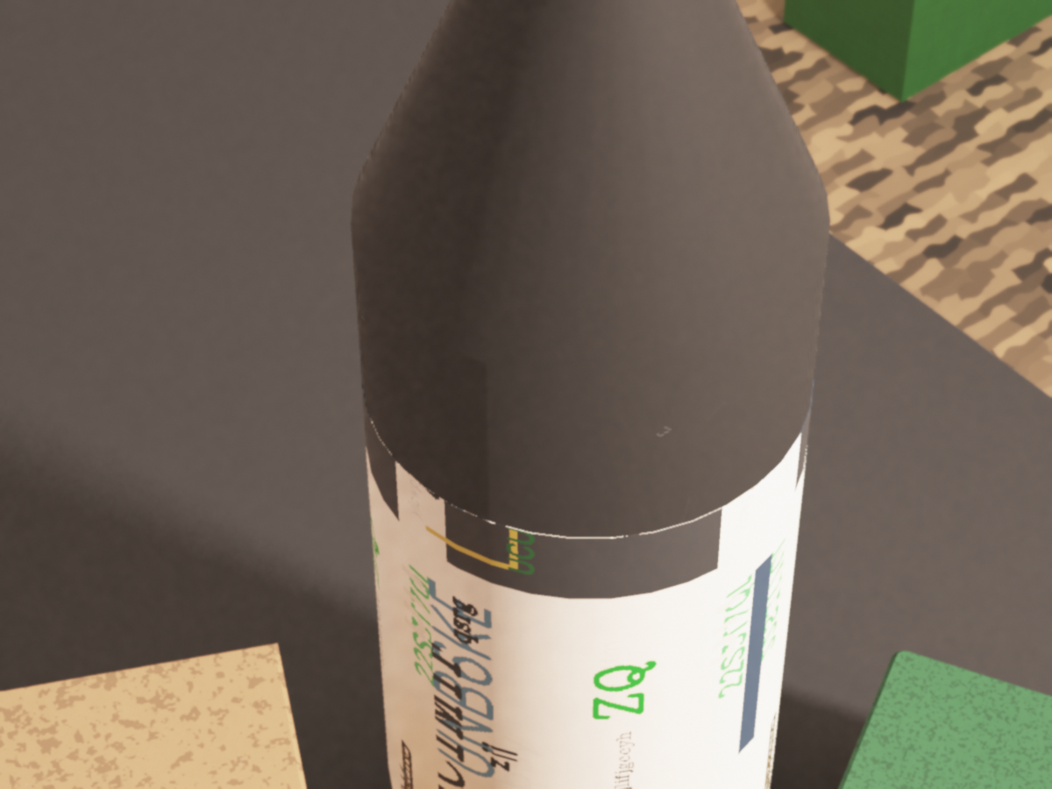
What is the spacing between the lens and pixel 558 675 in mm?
438

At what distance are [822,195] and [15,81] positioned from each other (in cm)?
37.4

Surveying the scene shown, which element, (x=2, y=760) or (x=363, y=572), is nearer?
(x=2, y=760)

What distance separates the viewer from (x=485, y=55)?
37.4 centimetres

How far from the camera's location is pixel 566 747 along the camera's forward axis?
45.2cm

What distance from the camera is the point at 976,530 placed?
2.003ft

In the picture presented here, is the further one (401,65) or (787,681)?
(401,65)

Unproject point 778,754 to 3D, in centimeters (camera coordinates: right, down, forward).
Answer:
(5.5, 7.8, 56.6)

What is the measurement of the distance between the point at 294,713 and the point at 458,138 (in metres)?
0.226

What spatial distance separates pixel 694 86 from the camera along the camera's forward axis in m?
0.373

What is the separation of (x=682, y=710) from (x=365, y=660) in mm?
149

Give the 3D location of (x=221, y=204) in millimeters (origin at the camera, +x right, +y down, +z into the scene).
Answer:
(-81, -51, 691)

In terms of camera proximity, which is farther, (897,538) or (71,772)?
(897,538)

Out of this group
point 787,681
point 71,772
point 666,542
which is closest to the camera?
point 666,542

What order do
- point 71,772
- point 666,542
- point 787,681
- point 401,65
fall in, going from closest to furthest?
point 666,542 → point 71,772 → point 787,681 → point 401,65

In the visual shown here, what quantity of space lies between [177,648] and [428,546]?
0.173 metres

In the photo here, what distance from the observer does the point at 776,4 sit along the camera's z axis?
1.930 m

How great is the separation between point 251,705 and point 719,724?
3.26 inches

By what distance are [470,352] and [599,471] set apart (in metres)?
0.029

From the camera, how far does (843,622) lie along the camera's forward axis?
59.2cm

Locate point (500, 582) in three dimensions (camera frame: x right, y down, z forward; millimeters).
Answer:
(-4, 31, 424)

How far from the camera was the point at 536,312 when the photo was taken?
1.256 feet

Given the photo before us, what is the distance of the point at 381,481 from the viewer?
1.426ft
